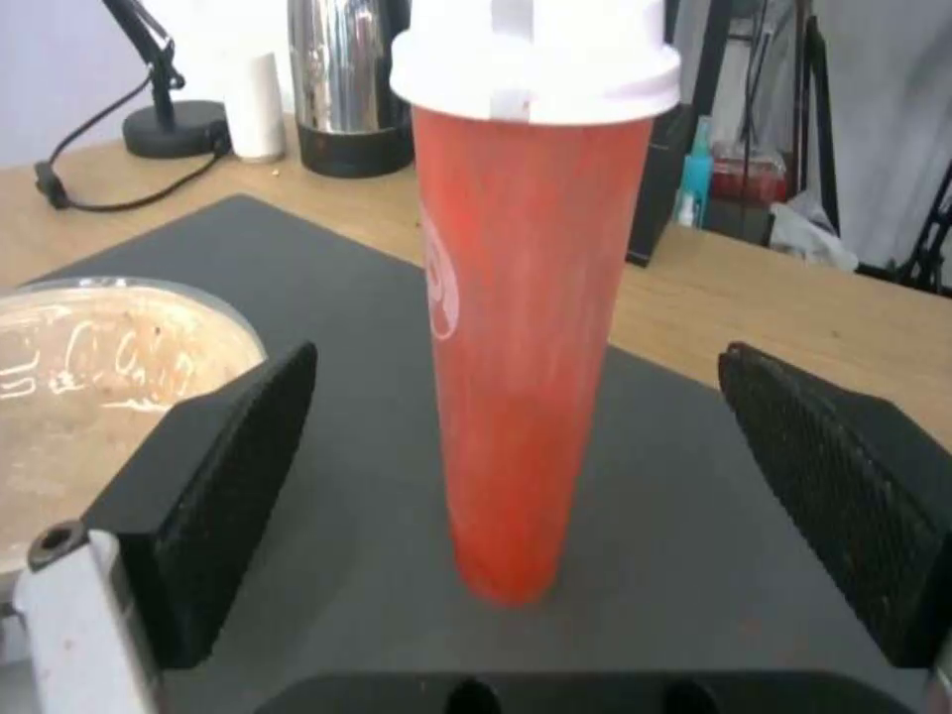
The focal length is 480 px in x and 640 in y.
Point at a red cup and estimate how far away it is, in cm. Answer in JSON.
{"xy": [527, 204], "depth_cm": 13.0}
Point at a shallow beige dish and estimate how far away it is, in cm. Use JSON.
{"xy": [100, 353], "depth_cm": 26.7}
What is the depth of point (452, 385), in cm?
17.8
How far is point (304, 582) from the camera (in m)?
0.233
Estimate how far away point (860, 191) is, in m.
2.180
